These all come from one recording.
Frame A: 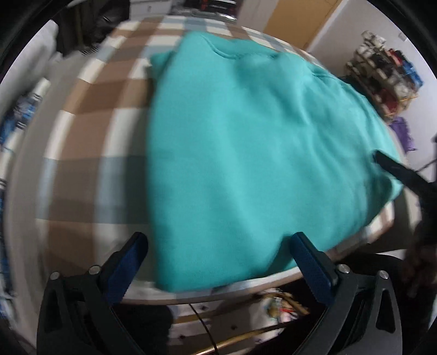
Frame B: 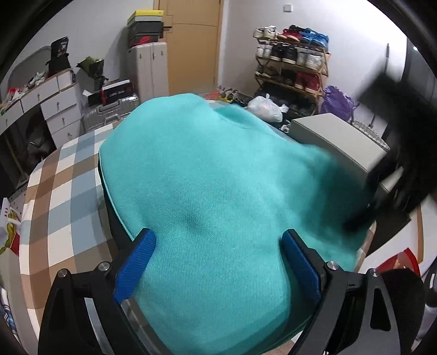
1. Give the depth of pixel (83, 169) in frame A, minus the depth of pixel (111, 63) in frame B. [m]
-0.883 meters.
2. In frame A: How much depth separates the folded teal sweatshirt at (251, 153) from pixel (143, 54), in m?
0.076 meters.
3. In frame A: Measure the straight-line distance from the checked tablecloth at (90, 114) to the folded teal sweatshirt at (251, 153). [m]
0.182 meters.
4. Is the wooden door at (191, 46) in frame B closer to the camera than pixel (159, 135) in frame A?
No.
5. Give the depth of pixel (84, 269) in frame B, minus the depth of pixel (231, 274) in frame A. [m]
0.051 meters.
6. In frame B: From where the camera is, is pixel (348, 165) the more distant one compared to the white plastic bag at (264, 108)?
No.
